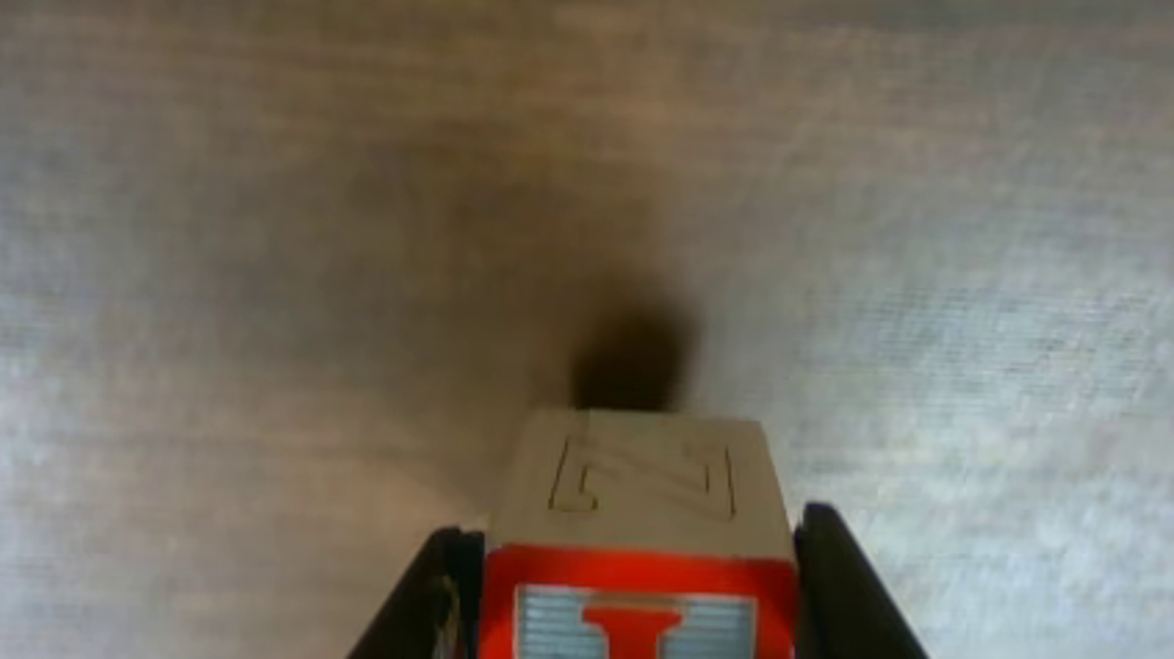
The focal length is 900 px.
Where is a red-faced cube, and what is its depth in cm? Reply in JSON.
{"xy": [640, 577], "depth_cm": 8.1}
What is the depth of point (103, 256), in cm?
10.6
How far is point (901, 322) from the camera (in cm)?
11.9
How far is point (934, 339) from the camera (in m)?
0.12
